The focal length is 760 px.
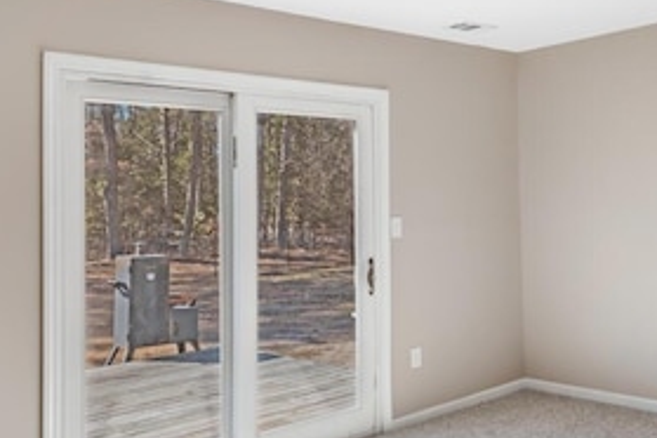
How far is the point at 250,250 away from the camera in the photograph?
13.1 ft

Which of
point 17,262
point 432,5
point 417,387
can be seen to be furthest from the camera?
point 417,387

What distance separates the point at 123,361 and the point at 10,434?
552 millimetres

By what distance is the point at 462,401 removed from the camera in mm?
4852

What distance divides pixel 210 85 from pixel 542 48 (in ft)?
7.84

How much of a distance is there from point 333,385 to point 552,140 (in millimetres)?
2168

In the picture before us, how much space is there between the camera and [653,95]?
4.37 metres

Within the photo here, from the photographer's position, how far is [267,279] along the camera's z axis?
4.08 meters

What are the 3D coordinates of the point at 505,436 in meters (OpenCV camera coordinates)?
(1.00, 1.23, 4.21)

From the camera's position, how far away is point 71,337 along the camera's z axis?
3.46m

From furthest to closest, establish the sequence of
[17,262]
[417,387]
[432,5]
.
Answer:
[417,387] > [432,5] > [17,262]

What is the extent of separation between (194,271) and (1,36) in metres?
1.32

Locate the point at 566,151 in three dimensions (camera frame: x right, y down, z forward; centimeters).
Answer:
(159, -45, 489)

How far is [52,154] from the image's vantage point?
11.1ft

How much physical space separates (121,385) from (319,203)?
4.48ft

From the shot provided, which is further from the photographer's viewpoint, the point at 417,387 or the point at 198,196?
the point at 417,387

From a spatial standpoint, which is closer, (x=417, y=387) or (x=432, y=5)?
(x=432, y=5)

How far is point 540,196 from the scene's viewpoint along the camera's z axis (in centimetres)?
508

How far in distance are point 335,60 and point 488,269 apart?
1762 mm

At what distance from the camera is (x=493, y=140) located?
5.07 metres

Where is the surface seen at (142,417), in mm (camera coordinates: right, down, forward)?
(-842, 926, 3739)

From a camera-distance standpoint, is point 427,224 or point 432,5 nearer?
point 432,5

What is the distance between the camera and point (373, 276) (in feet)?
14.7
